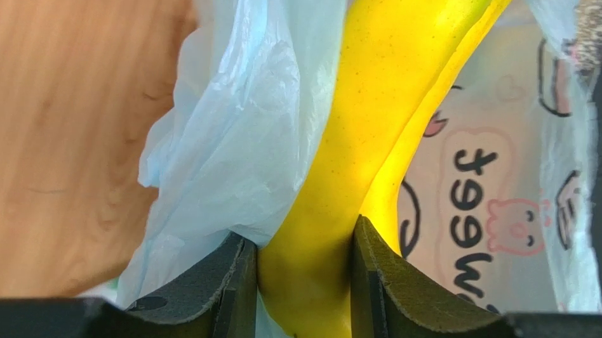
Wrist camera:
What is the distance between the surface at (280, 49) and the surface at (145, 94), measured point to point?
around 0.282 m

Does the surface at (145, 94) lie beyond 0.2 m of the camera?
yes

Estimate the distance between the camera and the surface at (120, 44).
around 0.346 m

Give me the depth of the surface at (129, 191).
around 0.352 m

